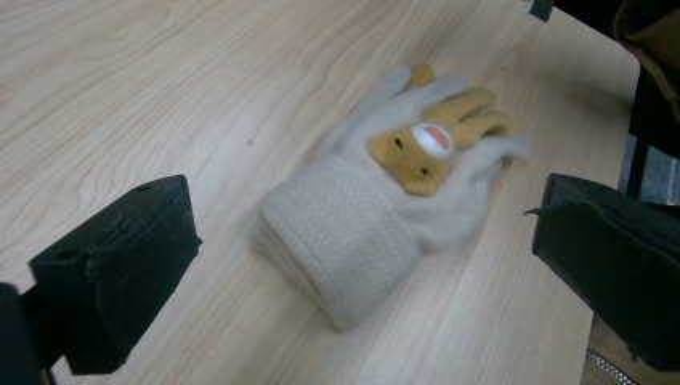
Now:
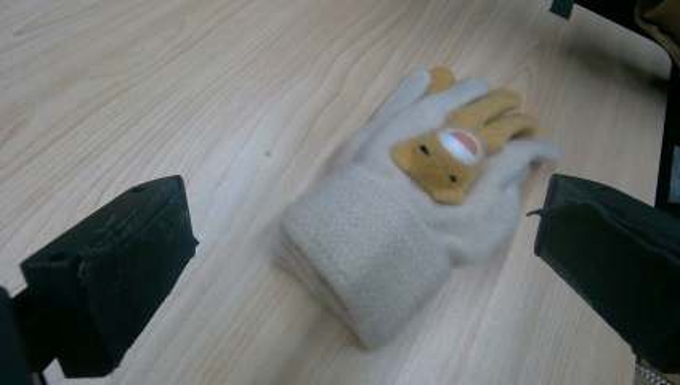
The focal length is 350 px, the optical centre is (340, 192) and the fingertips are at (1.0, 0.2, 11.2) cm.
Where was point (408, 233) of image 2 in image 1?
[380, 222]
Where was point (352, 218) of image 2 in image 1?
[327, 207]
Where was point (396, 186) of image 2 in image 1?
[371, 177]
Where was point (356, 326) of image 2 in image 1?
[329, 308]
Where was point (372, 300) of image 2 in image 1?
[344, 284]
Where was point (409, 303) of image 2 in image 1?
[379, 288]
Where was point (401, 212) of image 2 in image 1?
[374, 202]
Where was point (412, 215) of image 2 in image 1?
[385, 205]
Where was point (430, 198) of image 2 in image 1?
[403, 189]
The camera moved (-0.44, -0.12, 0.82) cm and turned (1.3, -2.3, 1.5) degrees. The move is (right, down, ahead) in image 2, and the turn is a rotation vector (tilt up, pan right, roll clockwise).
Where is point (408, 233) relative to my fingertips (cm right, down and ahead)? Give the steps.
Same point in image 1: (380, 222)
Lens distortion: small
With the camera's turn undone = (380, 222) rotated by (-1.3, 2.3, -1.5) degrees = (395, 229)
Parallax in x = 395 − 408 = -13 px
Pixels from centre = 395 − 340 = 55 px
Depth = (focal length × move right − pixels from centre × move ahead) ÷ parallax = (350 × (-0.44) − 55 × 0.82) ÷ (-13) = (-154 − 45.1) ÷ (-13) = -199.1 ÷ (-13) = 15.3 cm
Right of the camera = (x − centre x) × depth ÷ focal length = (408 − 340) × 15.3 ÷ 350 = 3.0 cm
Down from the camera = (y − centre y) × depth ÷ focal length = (233 − 192) × 15.3 ÷ 350 = 1.8 cm
Offset = (right, down, depth) − fingertips = (3.0, 1.8, 15.3) − (1.0, 0.2, 11.2) = (2.0, 1.6, 4.1) cm
Between the fingers? no
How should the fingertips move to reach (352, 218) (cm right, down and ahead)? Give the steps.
Same point in image 1: (327, 207)
Lens distortion: small
With the camera's turn undone = (327, 207) rotated by (-1.3, 2.3, -1.5) degrees = (342, 215)
Parallax in x = 342 − 352 = -10 px
Pixels from centre = 342 − 340 = 2 px
Depth = (focal length × move right − pixels from centre × move ahead) ÷ parallax = (350 × (-0.44) − 2 × 0.82) ÷ (-10) = (-154 − 1.64) ÷ (-10) = -155.64 ÷ (-10) = 15.6 cm
Right of the camera = (x − centre x) × depth ÷ focal length = (352 − 340) × 15.6 ÷ 350 = 0.5 cm
Down from the camera = (y − centre y) × depth ÷ focal length = (218 − 192) × 15.6 ÷ 350 = 1.2 cm
Offset = (right, down, depth) − fingertips = (0.5, 1.2, 15.6) − (1.0, 0.2, 11.2) = (-0.5, 1.0, 4.4) cm
Between the fingers? no
